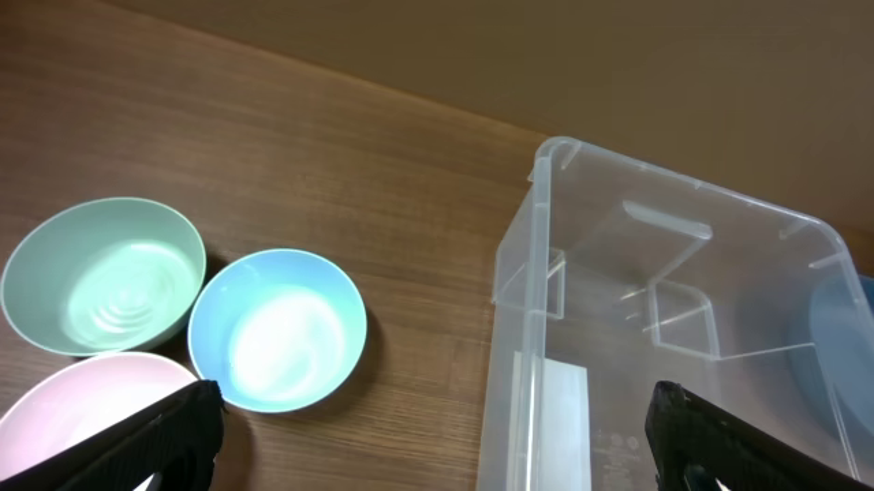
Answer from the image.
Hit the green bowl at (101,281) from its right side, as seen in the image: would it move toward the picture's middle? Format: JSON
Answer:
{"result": "no"}
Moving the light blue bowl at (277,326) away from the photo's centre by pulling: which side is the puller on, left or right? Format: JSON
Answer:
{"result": "left"}
